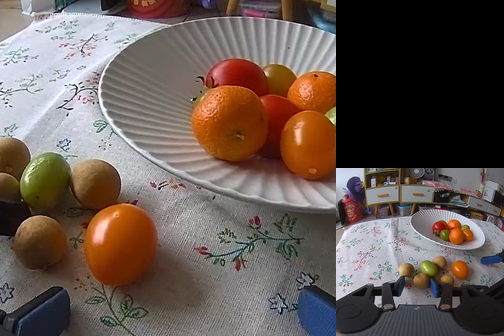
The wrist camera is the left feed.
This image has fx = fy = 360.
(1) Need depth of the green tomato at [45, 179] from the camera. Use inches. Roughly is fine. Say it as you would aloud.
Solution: Seven inches
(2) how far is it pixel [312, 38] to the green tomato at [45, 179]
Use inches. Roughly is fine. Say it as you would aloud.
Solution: Nine inches
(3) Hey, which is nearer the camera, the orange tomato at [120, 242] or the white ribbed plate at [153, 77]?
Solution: The orange tomato
